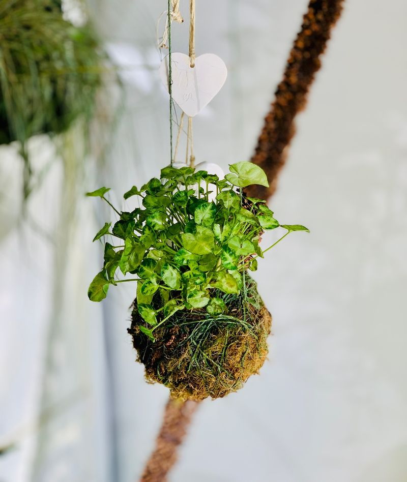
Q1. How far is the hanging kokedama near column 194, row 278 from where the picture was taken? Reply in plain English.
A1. Somewhere near 55.1 centimetres.

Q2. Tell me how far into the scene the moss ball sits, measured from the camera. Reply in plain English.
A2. It's about 58.9 centimetres away.

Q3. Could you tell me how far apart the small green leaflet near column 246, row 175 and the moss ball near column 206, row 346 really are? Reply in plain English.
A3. ~14.9 centimetres

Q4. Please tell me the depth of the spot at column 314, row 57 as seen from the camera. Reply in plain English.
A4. That's 80.5 centimetres.

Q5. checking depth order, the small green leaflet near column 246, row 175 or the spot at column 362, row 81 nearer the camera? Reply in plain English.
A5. Going with the small green leaflet near column 246, row 175.

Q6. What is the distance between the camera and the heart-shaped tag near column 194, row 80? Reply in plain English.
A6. That's 62.5 centimetres.

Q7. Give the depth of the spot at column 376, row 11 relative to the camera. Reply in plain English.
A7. About 90.1 centimetres from the camera.

